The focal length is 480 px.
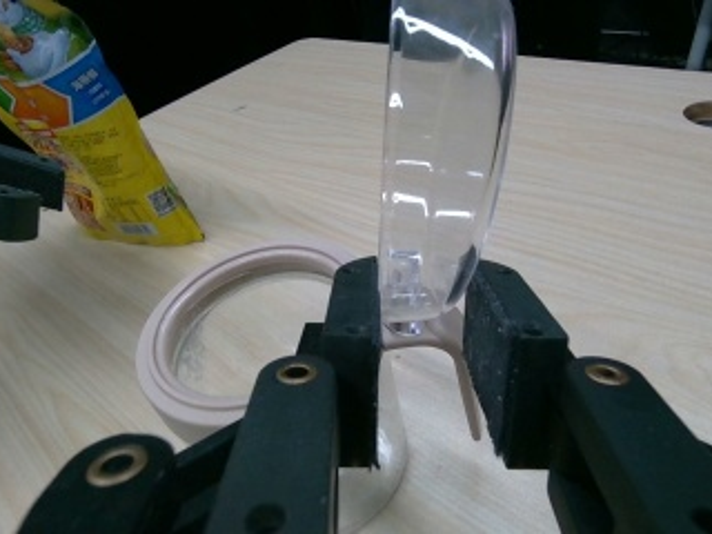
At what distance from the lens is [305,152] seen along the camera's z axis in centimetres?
44.0

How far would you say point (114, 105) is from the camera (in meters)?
0.292

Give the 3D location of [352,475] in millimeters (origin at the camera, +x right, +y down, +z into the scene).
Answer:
(-1, 82, 190)

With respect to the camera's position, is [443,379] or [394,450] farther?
[443,379]

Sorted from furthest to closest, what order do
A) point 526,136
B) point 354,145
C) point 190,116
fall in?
1. point 190,116
2. point 354,145
3. point 526,136

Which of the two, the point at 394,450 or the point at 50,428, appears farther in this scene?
the point at 50,428

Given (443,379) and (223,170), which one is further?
(223,170)

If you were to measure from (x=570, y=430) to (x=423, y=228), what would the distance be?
0.133ft

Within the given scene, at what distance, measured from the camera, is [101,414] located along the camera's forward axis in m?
0.260

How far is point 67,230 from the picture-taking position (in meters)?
0.409

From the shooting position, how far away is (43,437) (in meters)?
0.255

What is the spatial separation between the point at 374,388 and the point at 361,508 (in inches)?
5.43

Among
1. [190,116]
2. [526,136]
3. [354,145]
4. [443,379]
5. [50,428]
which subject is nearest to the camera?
[443,379]

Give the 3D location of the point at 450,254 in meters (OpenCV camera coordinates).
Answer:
(0.017, -0.002, 0.087)

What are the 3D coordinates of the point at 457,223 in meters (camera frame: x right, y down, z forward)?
(0.018, -0.008, 0.085)

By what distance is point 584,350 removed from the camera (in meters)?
0.234

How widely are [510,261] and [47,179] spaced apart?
25.4 cm

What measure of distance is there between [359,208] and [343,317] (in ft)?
0.926

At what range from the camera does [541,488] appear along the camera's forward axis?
19.0cm

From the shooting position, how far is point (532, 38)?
69.63 inches

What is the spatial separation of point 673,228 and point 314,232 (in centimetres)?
23.2

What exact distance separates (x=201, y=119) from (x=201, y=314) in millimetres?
420

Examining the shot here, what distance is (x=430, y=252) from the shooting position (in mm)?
88
